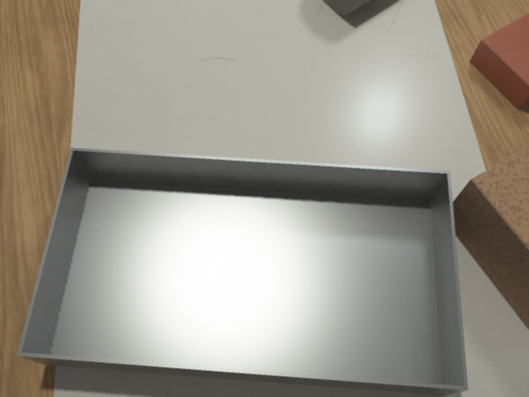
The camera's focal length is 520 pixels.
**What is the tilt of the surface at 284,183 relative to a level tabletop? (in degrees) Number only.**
90

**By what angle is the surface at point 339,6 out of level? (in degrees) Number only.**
90

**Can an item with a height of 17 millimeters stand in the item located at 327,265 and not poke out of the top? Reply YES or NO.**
YES

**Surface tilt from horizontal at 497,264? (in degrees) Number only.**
90

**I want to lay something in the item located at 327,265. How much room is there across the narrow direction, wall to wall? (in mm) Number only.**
114

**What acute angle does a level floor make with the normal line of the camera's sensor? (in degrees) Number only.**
66

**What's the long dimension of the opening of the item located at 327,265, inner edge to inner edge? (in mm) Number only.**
215

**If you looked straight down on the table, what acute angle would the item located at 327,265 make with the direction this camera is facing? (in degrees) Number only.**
85

